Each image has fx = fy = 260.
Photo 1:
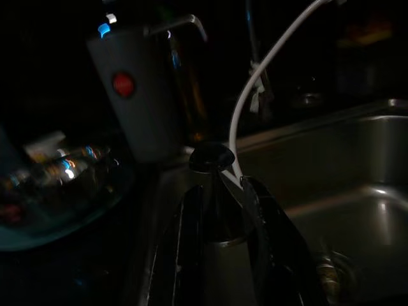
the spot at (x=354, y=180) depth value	53.0 cm.
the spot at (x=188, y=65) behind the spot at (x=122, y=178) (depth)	10.7 cm.
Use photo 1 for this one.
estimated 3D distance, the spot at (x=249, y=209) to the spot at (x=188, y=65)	48.6 cm.
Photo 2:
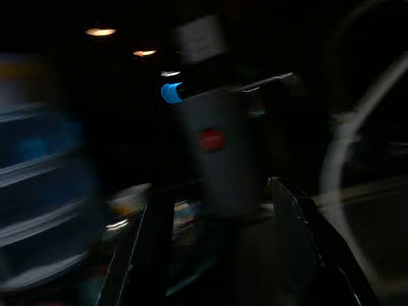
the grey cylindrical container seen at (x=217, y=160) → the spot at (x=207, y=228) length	11.8 cm.
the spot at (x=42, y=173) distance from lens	49.7 cm.
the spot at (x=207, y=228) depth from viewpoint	41.3 cm.
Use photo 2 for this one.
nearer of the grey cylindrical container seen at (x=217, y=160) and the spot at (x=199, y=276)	The spot at (x=199, y=276).
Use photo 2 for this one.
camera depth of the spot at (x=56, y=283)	45.0 cm.
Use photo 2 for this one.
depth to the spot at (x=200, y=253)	35.9 cm.
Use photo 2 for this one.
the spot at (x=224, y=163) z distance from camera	46.0 cm.
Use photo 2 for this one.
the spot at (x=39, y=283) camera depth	44.7 cm.
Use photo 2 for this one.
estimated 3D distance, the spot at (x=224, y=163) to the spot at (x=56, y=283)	36.9 cm.
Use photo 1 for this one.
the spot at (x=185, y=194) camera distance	9.7 cm.
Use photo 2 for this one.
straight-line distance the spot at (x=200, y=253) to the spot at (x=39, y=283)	31.3 cm.
